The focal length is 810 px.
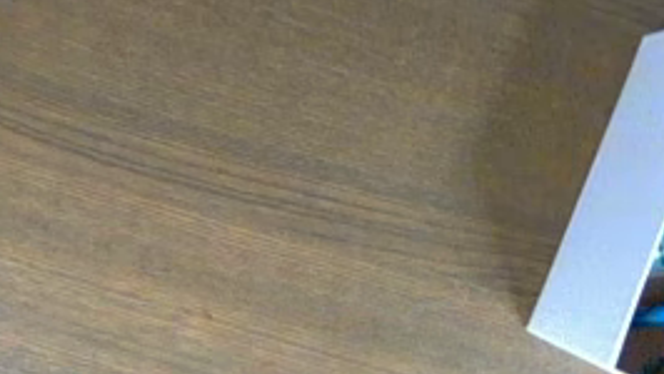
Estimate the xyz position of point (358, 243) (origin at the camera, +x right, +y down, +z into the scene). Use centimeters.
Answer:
(1.4, 3.1, 47.4)

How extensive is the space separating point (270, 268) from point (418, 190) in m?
0.096

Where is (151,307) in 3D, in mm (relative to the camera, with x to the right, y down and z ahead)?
(-102, 67, 454)

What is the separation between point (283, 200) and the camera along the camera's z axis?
0.466 metres

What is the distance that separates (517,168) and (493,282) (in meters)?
0.069

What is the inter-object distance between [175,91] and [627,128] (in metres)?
0.257

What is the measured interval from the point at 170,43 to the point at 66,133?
7.8cm

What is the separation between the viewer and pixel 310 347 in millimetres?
470

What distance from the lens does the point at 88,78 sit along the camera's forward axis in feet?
1.464

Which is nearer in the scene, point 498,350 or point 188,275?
point 188,275

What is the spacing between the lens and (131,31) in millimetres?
450

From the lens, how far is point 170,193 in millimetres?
455

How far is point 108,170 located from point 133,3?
97 millimetres

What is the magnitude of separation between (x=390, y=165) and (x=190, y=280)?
0.132 m

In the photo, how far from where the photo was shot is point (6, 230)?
0.440 metres

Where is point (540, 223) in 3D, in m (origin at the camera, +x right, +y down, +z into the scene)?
(0.121, 0.020, 0.492)

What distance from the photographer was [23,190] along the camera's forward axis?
441mm

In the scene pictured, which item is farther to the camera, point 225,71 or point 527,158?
point 527,158

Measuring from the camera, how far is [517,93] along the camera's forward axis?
0.489 m

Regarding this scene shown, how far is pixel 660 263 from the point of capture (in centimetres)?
48.5

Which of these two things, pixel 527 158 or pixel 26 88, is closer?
pixel 26 88
